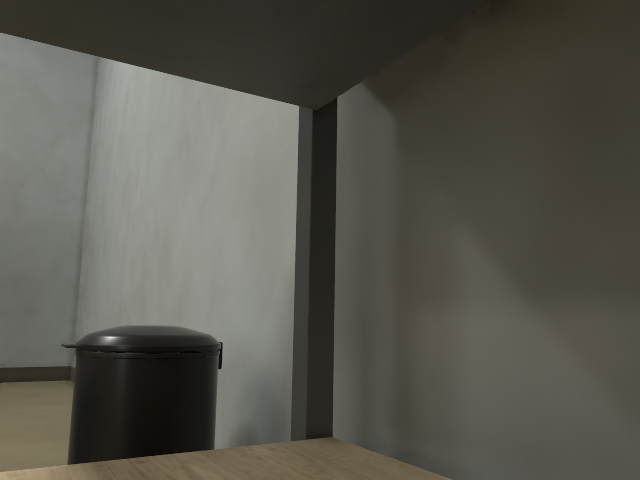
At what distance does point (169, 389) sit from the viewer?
2.867 feet

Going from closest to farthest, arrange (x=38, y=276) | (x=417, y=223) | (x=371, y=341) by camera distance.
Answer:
(x=417, y=223) < (x=371, y=341) < (x=38, y=276)

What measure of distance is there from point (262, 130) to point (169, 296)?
75.6 centimetres

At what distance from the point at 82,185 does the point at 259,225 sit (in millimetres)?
2969

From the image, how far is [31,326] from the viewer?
3.460 m

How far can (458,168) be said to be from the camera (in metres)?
0.669

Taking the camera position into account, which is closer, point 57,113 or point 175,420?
point 175,420

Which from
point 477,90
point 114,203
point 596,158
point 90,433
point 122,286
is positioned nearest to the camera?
point 596,158

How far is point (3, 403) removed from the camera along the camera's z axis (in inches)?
99.81

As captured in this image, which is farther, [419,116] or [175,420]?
[175,420]

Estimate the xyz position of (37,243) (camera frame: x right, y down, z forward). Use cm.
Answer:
(-183.4, 2.3, 353.4)

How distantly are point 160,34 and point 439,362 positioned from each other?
1.630 ft

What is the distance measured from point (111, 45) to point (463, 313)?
20.01 inches

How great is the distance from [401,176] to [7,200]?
3439 mm

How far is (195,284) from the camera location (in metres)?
1.512

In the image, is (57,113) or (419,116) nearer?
(419,116)

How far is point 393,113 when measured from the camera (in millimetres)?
795

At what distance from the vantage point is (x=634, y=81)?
0.488 m

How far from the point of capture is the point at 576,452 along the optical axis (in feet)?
1.651

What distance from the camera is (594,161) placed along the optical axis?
515mm

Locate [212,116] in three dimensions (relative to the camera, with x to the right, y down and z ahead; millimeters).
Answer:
(-300, -345, 1520)

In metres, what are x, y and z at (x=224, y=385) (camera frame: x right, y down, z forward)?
(-0.221, 0.337, 1.260)

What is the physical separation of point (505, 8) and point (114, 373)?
0.757 m
